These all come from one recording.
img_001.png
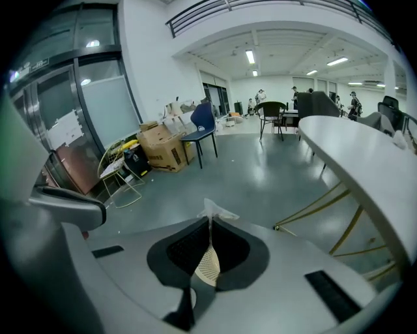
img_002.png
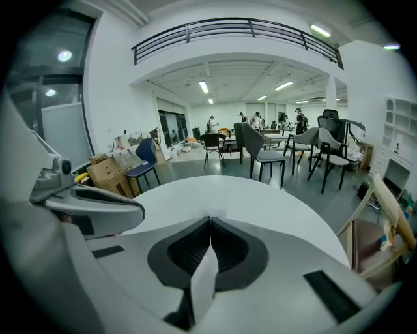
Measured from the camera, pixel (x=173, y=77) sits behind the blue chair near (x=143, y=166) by 3.8 ft.
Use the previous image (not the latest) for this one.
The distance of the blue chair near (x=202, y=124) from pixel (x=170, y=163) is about 2.5 ft.
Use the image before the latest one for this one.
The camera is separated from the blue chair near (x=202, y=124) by 4.7 ft.
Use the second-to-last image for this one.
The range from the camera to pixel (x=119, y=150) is 3.8 ft.
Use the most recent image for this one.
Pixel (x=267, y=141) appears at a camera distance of 7.5 ft.
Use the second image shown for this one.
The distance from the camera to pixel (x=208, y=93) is 14.6 ft.
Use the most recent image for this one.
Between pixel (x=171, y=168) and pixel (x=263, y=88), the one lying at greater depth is pixel (x=263, y=88).
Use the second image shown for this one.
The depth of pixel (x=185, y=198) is 0.9 ft.
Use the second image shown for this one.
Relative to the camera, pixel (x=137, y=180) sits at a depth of 3.7 ft.
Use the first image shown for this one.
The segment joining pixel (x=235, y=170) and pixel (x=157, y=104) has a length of 6.7 ft.
